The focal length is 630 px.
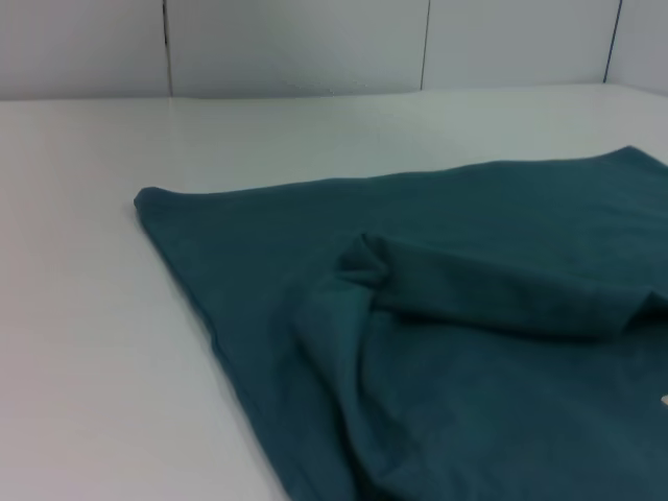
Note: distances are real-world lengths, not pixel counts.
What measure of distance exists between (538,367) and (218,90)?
2.337 ft

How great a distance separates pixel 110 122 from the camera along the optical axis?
0.759 meters

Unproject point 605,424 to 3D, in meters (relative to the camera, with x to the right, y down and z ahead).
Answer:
(0.121, 0.074, 0.280)

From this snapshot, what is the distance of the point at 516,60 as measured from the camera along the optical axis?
107.8 centimetres

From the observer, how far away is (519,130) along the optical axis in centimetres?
80.2

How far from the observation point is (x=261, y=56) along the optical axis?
0.916 meters

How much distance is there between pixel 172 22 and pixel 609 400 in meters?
0.753

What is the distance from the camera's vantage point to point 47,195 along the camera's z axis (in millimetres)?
533

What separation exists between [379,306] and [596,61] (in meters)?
0.974

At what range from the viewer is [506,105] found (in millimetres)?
945

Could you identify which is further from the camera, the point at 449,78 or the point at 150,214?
the point at 449,78

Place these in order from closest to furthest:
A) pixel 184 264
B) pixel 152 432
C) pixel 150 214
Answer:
pixel 152 432, pixel 184 264, pixel 150 214

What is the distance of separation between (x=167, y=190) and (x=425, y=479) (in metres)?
0.349

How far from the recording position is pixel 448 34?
1.011 meters

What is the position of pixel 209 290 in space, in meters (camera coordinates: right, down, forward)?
(-0.071, 0.021, 0.383)

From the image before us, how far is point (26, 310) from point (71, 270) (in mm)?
51

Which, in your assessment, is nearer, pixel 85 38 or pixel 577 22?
pixel 85 38

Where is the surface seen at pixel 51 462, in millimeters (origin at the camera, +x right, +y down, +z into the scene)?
(-109, 83, 255)

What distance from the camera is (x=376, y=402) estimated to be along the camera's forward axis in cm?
28.7

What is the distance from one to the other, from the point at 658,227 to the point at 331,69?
1.914ft

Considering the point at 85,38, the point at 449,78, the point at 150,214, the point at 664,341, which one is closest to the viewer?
the point at 664,341

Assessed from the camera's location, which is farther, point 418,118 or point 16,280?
point 418,118

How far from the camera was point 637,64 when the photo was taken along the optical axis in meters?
1.104
